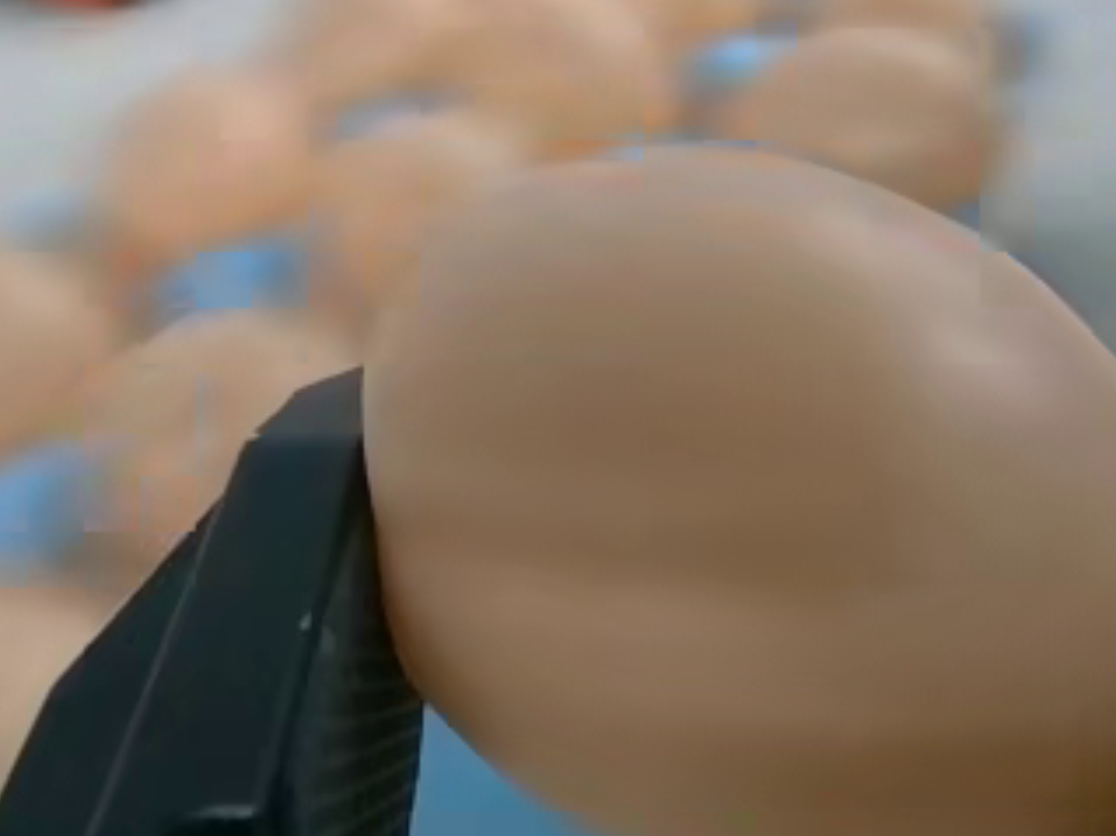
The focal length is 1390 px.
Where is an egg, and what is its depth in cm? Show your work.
Location: (890, 106)
Edge pixels: (766, 68), (1002, 146)
Apparent size = √((1002 − 766)² + (146 − 68)²) = 249 px
Actual size ≈ 4.4 cm
Distance = focal length × actual size / apparent size = 1390 × 4.4 / 249 = 24.6 cm
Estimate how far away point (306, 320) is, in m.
0.193
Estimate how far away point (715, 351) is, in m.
0.070
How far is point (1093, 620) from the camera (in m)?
0.067
